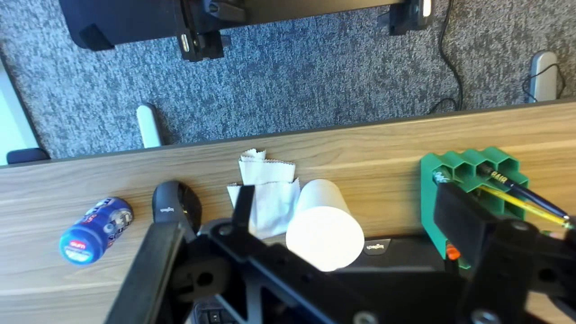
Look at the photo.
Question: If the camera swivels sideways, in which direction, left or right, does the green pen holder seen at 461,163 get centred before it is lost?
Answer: Right

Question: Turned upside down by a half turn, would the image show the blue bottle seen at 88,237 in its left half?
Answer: No

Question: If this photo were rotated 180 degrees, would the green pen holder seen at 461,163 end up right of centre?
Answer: No

